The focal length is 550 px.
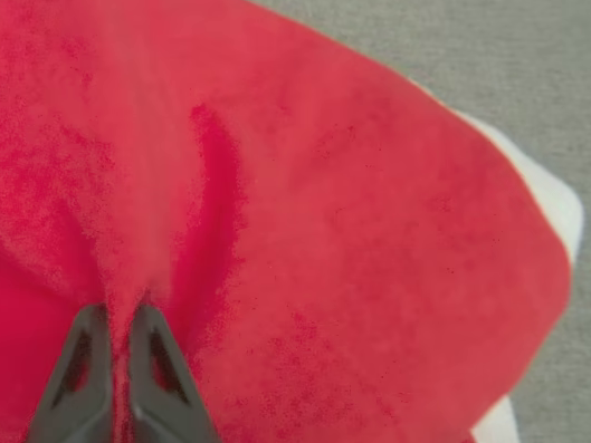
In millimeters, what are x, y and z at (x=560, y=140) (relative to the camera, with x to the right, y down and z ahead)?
(90, -27, 227)

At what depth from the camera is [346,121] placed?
16.5cm

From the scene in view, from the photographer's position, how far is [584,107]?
0.239 m

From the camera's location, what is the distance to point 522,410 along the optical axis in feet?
0.580

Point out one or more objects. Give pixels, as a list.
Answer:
- white band (554, 203)

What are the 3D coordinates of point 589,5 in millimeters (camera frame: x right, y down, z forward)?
(116, -87, 271)

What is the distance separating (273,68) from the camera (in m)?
0.176

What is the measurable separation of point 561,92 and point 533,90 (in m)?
0.011

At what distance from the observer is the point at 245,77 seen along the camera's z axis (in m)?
0.172

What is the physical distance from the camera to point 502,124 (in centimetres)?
22.3

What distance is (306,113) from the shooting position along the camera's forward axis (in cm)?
16.7

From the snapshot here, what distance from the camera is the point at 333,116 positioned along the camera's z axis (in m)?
0.167
